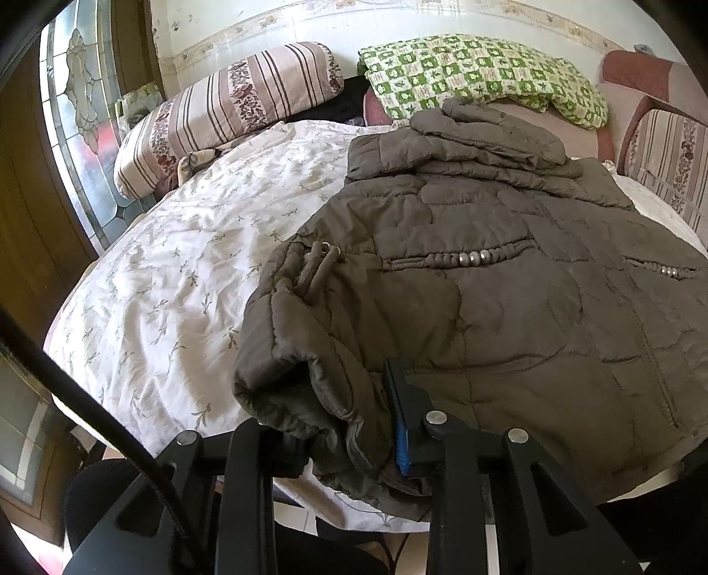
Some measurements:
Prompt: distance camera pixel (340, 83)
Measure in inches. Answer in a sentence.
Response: Relative to the camera, pixel (340, 83) sits at a depth of 23.4in.

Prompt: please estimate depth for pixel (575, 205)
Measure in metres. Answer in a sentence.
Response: From the lens, pixel (575, 205) is about 0.260m away.

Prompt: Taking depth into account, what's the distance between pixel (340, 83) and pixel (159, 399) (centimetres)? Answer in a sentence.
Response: The segment joining pixel (340, 83) and pixel (159, 399) has a length of 81.3cm.

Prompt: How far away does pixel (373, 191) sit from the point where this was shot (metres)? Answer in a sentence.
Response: Along the camera's viewing axis, pixel (373, 191) is 0.275m out.

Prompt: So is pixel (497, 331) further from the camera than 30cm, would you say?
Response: No

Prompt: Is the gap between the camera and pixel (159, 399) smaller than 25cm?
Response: Yes

